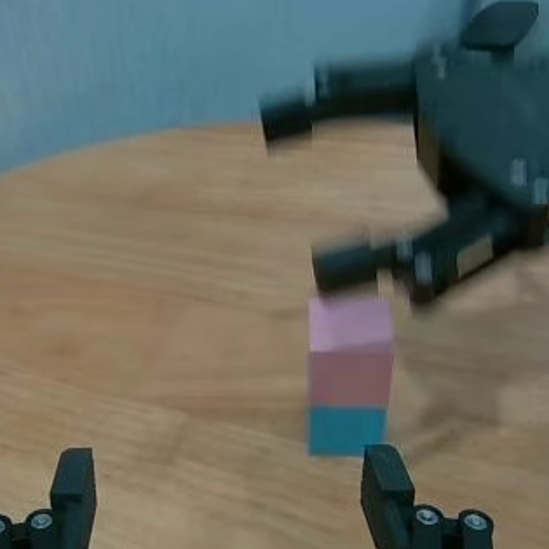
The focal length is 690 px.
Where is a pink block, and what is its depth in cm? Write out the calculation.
Position in the image: (351, 326)
Edges: (311, 352), (393, 352)
Size in pixels = 393 - 311 = 82 px
Physical size ≈ 2.9 cm
Distance from the camera = focal length * physical size / size in pixels = 690 * 2.9 / 82 = 24.4 cm
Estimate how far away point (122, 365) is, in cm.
33.7
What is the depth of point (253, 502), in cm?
26.7
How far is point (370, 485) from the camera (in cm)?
16.3
